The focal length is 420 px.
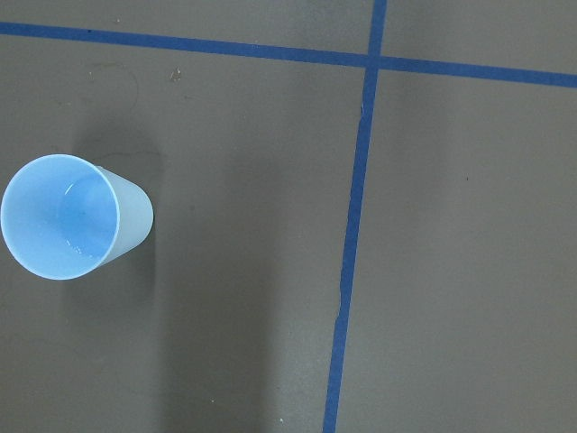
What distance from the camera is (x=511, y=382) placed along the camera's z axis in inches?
12.75

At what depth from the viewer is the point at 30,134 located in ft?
1.114

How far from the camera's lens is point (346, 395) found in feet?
1.085

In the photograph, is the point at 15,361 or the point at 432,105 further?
the point at 15,361

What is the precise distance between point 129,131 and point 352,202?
0.614 ft

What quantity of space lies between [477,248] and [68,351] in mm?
339

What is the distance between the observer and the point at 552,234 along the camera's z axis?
319 millimetres

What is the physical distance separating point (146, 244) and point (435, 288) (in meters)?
0.232

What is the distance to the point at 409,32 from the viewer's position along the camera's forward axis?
321mm

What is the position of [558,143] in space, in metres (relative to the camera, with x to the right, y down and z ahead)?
(0.207, -0.054, 0.318)

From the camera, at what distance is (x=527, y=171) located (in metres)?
0.319

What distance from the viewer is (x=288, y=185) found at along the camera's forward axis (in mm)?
329

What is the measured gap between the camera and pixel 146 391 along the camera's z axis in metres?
0.339

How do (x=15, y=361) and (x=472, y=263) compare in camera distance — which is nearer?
(x=472, y=263)

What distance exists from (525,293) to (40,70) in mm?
425

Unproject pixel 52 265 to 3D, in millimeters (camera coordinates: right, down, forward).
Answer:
(-152, 33, 268)

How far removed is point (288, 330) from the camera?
1.087 ft

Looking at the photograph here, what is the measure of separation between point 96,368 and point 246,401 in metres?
0.126

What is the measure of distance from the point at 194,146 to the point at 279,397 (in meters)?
0.212

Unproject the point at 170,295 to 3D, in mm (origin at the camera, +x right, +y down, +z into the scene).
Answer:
(-95, 65, 336)
